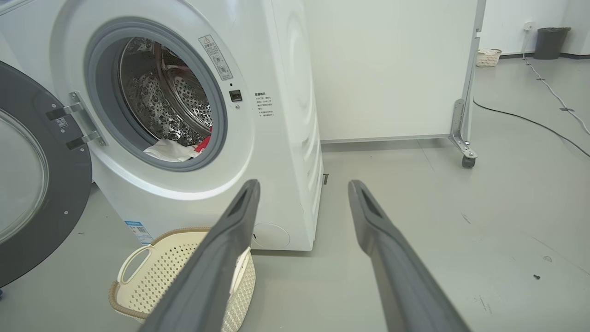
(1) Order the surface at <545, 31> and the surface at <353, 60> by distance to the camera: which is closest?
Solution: The surface at <353, 60> sits closer.
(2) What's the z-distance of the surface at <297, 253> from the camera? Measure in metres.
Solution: Roughly 0.707 metres.
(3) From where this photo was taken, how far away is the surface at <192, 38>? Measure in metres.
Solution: Roughly 0.407 metres from the viewpoint.
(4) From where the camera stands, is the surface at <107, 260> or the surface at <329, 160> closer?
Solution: The surface at <107, 260>, by the look of it.
